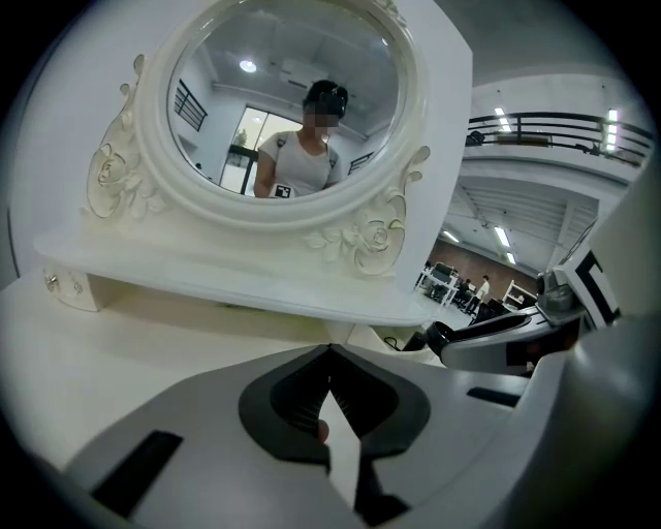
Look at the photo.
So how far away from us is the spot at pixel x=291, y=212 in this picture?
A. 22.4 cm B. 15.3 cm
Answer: A. 22.4 cm
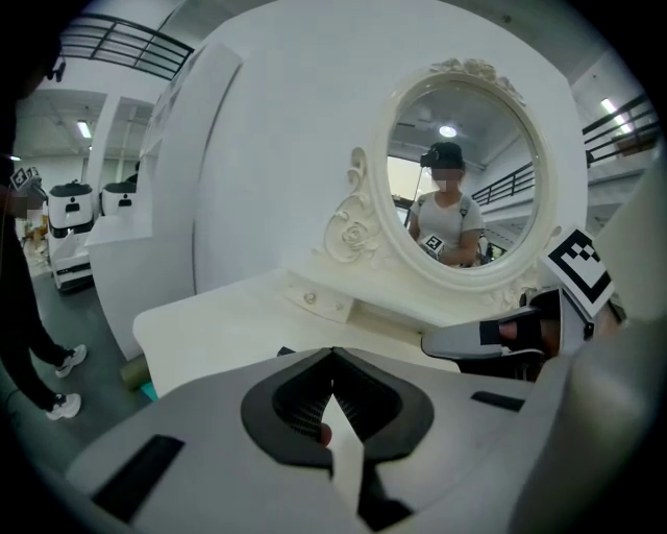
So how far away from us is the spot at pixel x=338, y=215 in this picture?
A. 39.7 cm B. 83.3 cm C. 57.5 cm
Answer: A. 39.7 cm
